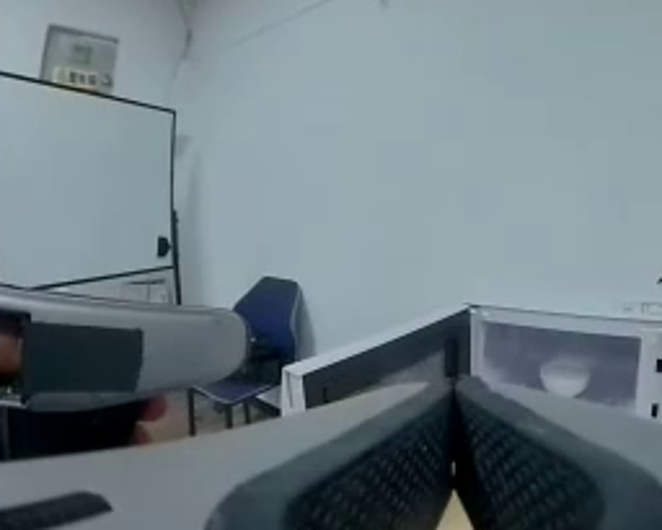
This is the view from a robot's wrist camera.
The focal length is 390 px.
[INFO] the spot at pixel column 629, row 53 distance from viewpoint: 0.7 m.
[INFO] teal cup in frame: No.
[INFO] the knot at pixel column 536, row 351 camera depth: Not in the image.
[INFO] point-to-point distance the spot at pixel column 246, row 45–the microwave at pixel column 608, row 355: 2.1 m.
